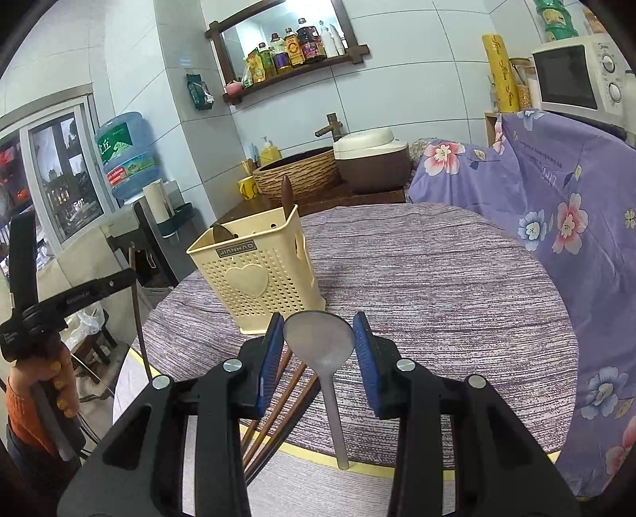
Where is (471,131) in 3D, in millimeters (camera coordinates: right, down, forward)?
(730, -599, 883)

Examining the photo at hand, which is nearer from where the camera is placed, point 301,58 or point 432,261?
point 432,261

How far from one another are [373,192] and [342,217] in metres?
0.192

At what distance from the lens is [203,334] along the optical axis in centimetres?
36.1

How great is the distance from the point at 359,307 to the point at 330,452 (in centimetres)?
20.0

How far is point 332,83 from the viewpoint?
94.3 centimetres

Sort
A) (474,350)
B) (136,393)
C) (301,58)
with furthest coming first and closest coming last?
(301,58) → (136,393) → (474,350)

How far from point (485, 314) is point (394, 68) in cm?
110.7

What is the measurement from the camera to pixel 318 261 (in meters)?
0.469

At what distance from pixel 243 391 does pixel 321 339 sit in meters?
0.053

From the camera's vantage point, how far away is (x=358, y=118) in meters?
1.014

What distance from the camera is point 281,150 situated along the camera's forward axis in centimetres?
119.0

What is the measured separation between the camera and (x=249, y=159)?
3.950 feet

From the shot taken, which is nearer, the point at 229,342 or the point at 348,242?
the point at 229,342

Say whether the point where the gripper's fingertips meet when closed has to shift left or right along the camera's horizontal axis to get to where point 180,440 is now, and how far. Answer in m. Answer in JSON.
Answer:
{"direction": "left", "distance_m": 0.047}

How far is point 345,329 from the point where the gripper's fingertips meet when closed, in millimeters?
17

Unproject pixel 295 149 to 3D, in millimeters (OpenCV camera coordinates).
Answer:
(-121, -552, 1173)

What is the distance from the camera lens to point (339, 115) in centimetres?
102.6

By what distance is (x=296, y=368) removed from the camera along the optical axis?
0.895ft

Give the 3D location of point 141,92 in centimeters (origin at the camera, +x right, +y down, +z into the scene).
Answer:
(-85.0, -79.1, 73.2)

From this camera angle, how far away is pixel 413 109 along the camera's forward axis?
3.018 feet

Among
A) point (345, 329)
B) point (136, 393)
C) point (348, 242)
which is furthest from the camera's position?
point (348, 242)

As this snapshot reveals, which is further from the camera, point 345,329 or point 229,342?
point 229,342

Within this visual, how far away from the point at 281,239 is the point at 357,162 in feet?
1.698

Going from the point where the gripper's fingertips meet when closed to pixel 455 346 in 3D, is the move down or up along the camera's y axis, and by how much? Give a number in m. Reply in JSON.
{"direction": "down", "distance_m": 0.063}

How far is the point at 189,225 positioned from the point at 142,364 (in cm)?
84.9

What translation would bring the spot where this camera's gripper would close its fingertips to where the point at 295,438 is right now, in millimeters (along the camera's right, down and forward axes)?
(-24, 144, 64)
